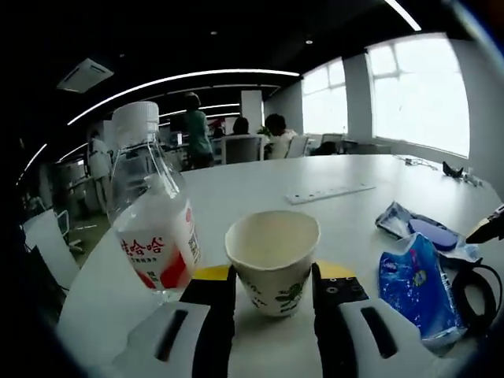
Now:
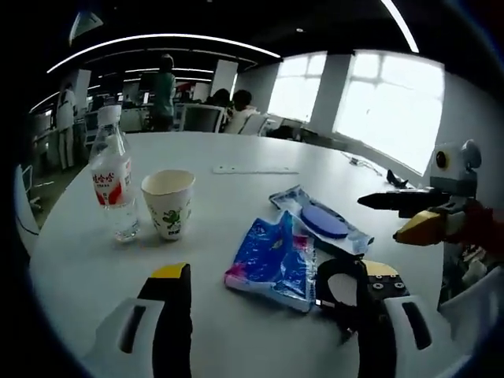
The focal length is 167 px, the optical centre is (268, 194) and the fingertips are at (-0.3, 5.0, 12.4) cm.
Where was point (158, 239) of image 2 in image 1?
[259, 318]
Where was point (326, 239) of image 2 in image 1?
[445, 253]
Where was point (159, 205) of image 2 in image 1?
[271, 284]
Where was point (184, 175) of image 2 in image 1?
[293, 220]
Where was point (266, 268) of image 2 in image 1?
[421, 317]
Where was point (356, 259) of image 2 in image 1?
[475, 266]
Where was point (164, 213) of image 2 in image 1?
[281, 292]
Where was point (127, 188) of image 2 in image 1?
[196, 257]
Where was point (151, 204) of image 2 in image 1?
[251, 281]
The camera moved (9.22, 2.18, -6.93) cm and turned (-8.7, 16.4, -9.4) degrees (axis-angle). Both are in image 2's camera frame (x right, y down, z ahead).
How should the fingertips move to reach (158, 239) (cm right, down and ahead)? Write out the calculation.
In image 1: (259, 318)
Lens distortion: too large to triangulate
Depth by eye ≈ 19.3 cm
Right of the camera ≈ -15.5 cm
Down from the camera ≈ 6.3 cm
From the fingertips = (right, down, depth) - fingertips = (-15.5, 6.3, 19.3) - (-0.3, 5.0, 12.4) = (-15.2, 1.3, 6.9) cm
Between the fingers? no
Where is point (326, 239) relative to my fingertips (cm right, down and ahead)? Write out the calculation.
In image 1: (445, 253)
Lens distortion: too large to triangulate
Depth by eye ≈ 26.6 cm
Right of the camera ≈ 9.9 cm
Down from the camera ≈ 7.6 cm
From the fingertips = (right, down, depth) - fingertips = (9.9, 7.6, 26.6) - (-0.3, 5.0, 12.4) = (10.2, 2.6, 14.2) cm
Between the fingers? no
